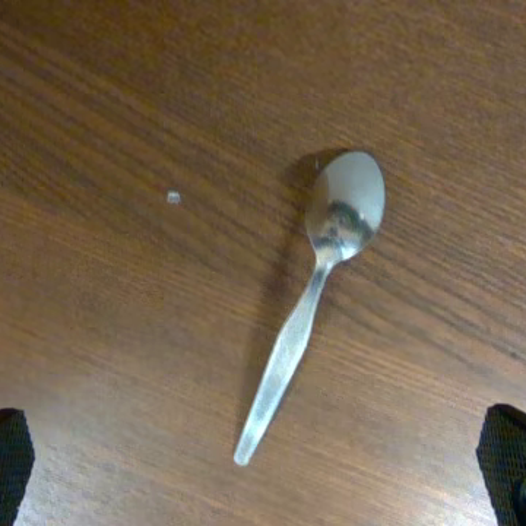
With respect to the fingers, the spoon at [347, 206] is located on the right.
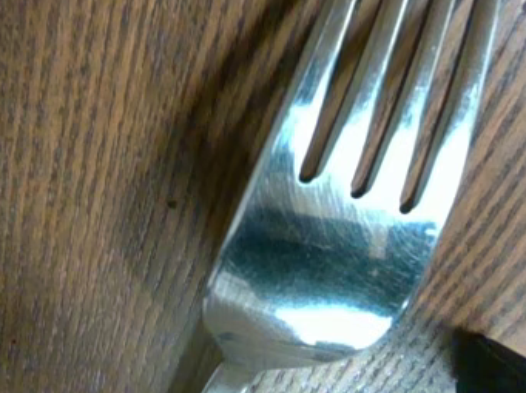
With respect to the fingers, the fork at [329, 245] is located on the right.
